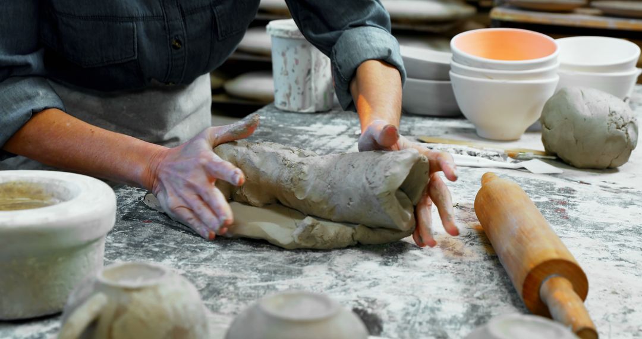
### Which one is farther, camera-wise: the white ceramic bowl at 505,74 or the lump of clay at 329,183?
white ceramic bowl

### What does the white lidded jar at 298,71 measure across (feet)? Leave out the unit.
0.3

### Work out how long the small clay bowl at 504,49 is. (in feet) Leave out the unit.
0.6

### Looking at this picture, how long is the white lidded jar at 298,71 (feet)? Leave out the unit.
0.6

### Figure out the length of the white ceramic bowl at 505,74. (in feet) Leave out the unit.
0.5

